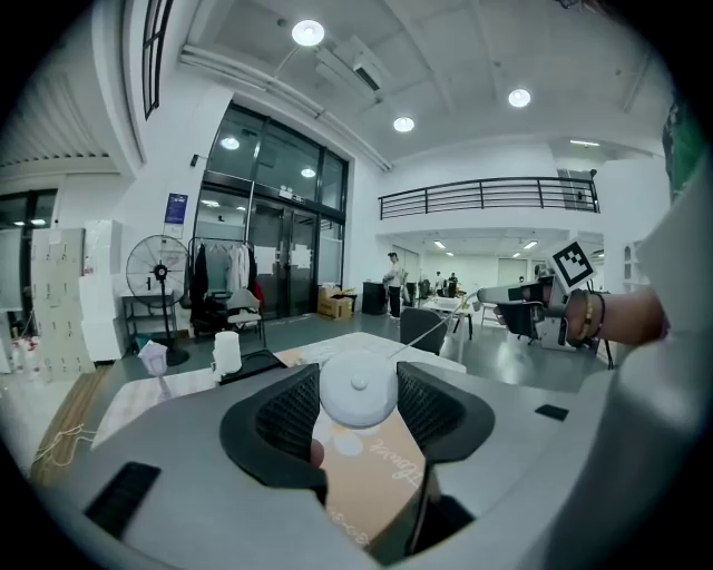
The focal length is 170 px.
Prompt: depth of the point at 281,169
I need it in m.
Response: 3.22

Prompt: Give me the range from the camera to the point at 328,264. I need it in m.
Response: 4.57

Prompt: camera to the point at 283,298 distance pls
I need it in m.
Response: 3.62

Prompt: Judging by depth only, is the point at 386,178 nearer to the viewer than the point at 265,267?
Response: nope

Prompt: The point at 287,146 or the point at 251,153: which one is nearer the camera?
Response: point at 251,153

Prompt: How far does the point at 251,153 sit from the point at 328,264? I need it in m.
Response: 3.23

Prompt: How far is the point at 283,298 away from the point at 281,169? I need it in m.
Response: 2.97

